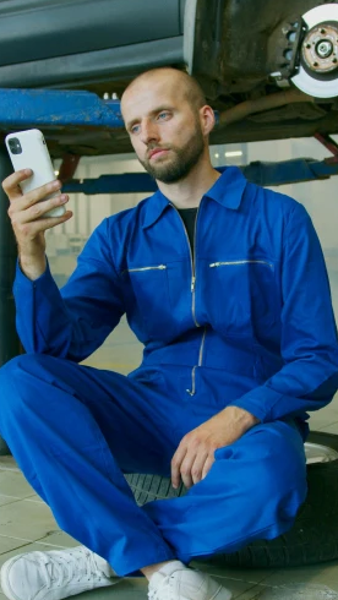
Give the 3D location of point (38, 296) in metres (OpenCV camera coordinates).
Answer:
(-0.25, -0.01, 1.58)

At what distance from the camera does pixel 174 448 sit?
1.71 metres

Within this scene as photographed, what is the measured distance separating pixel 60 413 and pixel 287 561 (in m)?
0.68

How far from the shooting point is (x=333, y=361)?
1.61 meters

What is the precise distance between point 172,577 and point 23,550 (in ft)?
2.33

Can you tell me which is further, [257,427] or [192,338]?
[192,338]

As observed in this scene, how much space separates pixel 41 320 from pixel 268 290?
1.57 ft

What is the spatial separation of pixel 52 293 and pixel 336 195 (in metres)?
6.42

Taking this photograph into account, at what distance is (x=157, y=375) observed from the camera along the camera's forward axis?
1766mm

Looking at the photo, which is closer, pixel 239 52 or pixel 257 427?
pixel 257 427

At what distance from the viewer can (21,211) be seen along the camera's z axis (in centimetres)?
151

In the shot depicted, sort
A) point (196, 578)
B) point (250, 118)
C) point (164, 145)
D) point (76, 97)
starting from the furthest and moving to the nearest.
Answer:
1. point (250, 118)
2. point (76, 97)
3. point (164, 145)
4. point (196, 578)

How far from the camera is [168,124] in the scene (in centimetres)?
172

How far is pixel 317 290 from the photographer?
166 centimetres

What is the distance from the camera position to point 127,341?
7832 mm

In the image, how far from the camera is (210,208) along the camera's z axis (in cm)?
176

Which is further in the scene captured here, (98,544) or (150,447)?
(150,447)

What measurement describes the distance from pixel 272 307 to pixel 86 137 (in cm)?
158

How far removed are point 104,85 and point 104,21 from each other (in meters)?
0.24

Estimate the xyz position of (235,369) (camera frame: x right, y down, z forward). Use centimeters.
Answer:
(14, 14, 173)

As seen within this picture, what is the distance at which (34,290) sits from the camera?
5.17 ft

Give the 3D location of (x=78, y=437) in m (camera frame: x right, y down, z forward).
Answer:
(-0.16, 0.24, 1.48)

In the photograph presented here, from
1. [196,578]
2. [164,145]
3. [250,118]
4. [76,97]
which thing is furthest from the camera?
[250,118]
